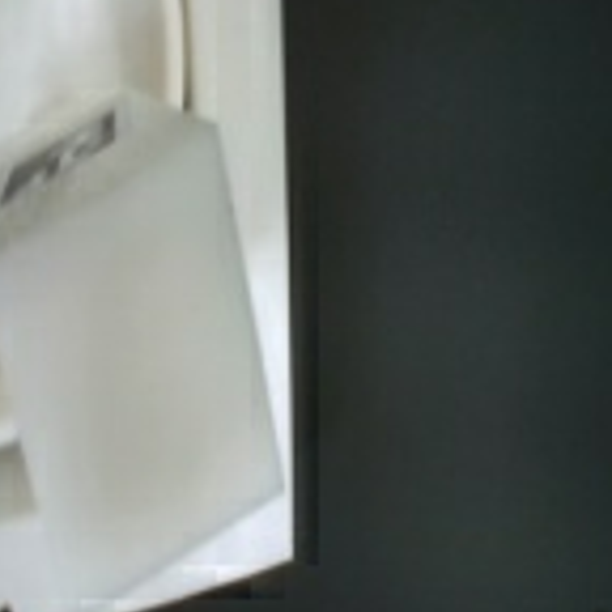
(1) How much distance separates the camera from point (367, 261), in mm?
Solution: 203 mm
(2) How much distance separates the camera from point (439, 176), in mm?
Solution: 204 mm
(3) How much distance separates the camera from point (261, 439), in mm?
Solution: 104 mm
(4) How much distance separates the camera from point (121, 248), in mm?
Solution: 92 mm
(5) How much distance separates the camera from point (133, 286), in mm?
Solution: 94 mm
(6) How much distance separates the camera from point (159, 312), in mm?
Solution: 96 mm
